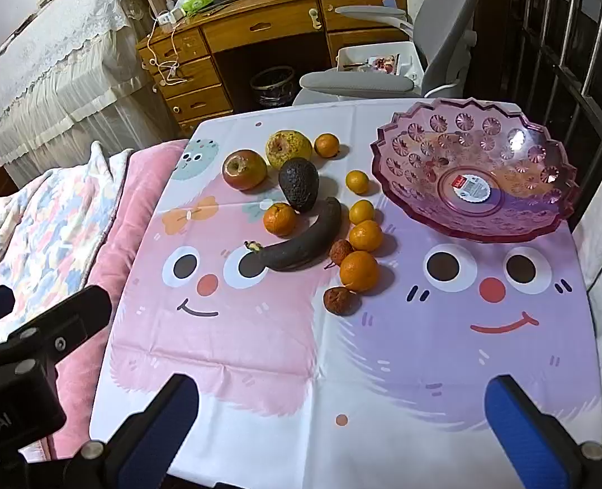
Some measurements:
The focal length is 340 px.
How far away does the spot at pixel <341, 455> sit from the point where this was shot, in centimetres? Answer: 29.4cm, roughly.
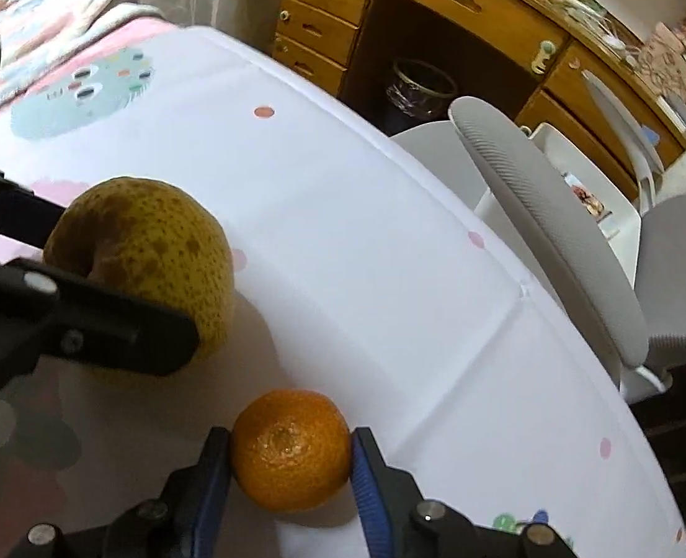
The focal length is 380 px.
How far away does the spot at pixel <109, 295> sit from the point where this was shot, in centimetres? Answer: 6.9cm, roughly.
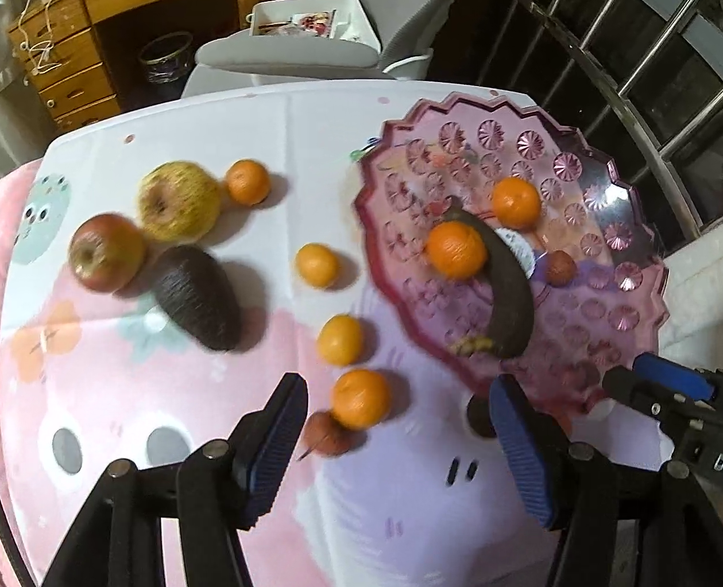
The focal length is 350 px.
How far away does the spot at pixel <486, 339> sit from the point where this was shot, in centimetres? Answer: 20.8cm, roughly.
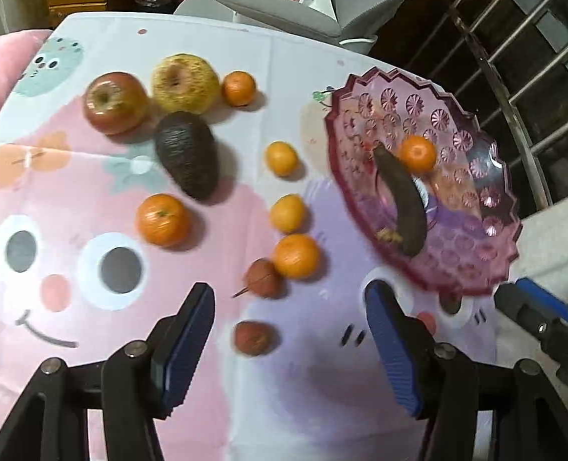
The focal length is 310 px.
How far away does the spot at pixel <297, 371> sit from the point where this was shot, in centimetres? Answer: 25.0cm, roughly.
